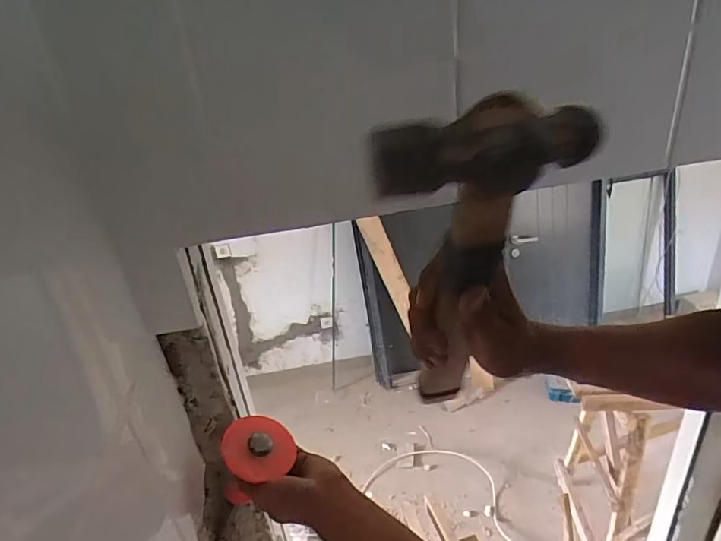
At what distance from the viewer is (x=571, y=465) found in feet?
8.07

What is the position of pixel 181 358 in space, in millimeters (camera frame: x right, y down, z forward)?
(-184, 91, 491)

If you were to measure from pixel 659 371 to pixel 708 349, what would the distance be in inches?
1.67

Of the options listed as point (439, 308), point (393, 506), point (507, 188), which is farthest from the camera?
point (393, 506)

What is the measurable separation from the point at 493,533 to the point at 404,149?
2639 mm

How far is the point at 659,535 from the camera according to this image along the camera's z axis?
93.2 centimetres

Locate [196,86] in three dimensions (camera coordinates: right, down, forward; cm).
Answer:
(-12.5, -13.9, 37.5)

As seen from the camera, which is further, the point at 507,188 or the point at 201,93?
the point at 201,93

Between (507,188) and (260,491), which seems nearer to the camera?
(507,188)

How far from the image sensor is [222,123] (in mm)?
399

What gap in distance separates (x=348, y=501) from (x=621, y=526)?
80.05 inches

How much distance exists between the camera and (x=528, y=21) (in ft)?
1.35

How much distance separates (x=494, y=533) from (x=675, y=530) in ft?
5.59

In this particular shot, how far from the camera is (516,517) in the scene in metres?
2.43

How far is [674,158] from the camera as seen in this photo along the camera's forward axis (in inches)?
18.25

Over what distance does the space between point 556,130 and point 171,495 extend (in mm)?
514

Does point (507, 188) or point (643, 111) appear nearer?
point (507, 188)

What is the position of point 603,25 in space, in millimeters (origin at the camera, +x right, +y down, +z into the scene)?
(227, -228, 468)

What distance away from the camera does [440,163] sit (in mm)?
226

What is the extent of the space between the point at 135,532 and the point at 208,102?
1.411 ft

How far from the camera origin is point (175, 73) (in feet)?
1.22

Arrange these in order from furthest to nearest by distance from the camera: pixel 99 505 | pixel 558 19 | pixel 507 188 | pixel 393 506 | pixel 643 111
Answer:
1. pixel 393 506
2. pixel 643 111
3. pixel 99 505
4. pixel 558 19
5. pixel 507 188

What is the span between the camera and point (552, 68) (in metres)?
0.49
